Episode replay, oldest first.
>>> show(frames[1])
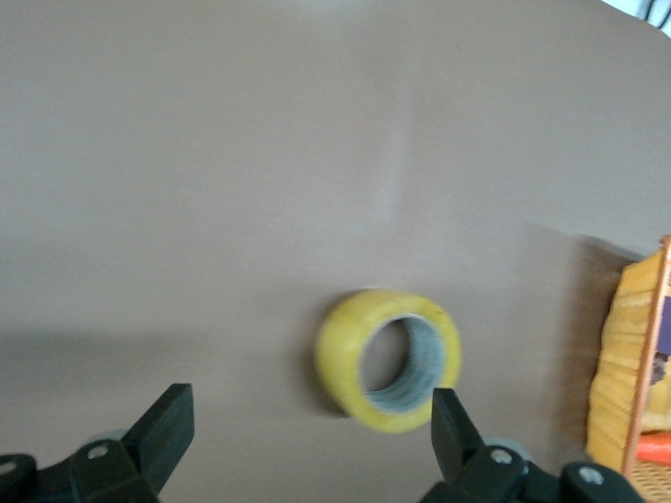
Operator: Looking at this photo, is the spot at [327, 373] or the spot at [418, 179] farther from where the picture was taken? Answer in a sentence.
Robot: The spot at [418, 179] is deeper.
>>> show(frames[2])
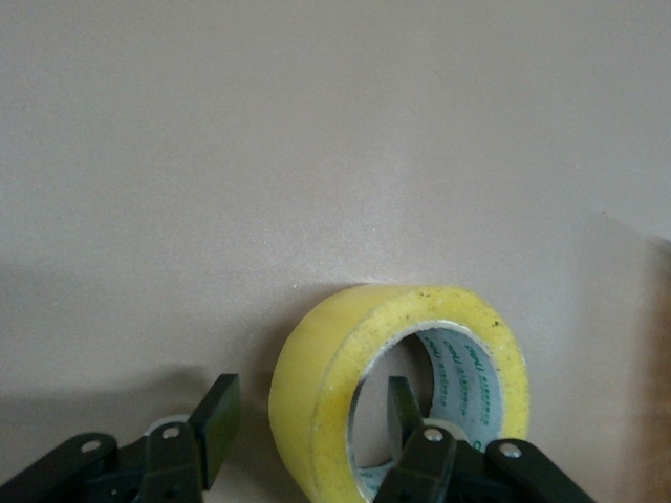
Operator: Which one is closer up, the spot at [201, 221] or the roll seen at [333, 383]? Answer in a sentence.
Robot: The roll seen at [333, 383] is closer.
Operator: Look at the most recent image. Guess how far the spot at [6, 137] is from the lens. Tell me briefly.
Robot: Roughly 14.4 cm.
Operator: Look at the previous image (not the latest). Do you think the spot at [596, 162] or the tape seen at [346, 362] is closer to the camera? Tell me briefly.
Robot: The tape seen at [346, 362].
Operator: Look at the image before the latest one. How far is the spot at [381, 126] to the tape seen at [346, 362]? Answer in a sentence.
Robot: The distance is about 20.1 cm.
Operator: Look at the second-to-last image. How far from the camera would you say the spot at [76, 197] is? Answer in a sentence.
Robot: Its depth is about 26.7 cm.
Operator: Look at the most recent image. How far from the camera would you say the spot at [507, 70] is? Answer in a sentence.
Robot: I'd say 25.7 cm.
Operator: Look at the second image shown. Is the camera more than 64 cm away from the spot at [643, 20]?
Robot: No.
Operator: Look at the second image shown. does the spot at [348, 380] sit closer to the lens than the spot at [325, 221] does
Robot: Yes.
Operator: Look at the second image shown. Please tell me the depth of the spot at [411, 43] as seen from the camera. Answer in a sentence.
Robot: It's 22.5 cm away.
